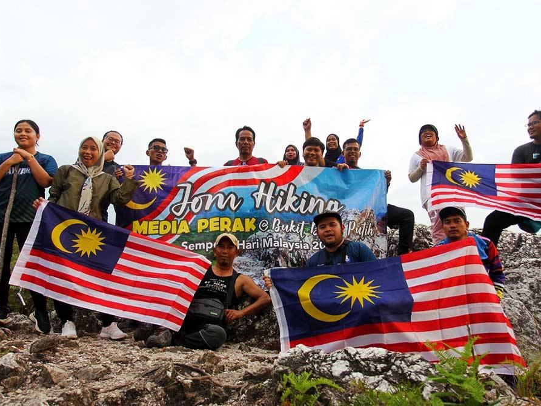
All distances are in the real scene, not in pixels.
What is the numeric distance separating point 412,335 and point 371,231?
2750 mm

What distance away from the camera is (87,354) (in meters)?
4.42

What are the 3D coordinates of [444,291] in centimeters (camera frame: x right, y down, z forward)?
(185, 93, 441)

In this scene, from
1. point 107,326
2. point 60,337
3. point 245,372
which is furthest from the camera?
point 107,326

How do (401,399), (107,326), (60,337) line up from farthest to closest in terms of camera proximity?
(107,326), (60,337), (401,399)

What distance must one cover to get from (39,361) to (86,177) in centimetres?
253

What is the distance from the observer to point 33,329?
5459mm

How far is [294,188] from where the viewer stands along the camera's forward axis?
7008mm

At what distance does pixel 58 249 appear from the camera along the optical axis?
5.40 meters

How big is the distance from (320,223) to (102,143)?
3197 mm

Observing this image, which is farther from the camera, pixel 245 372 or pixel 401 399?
pixel 245 372

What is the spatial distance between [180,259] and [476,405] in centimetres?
416

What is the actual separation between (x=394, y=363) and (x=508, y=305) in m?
4.20

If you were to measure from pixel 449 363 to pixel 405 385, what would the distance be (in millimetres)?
318

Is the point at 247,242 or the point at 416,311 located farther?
the point at 247,242

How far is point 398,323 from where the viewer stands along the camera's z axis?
171 inches

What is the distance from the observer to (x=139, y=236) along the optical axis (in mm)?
5787

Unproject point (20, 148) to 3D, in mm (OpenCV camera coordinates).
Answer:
(-3269, -718, 5512)

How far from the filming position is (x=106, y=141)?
683 centimetres

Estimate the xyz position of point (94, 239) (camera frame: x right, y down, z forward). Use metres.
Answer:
(-2.34, 0.49, 5.60)

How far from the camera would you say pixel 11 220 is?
17.4 ft

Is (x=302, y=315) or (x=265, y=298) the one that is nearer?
(x=302, y=315)

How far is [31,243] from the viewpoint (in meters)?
5.31
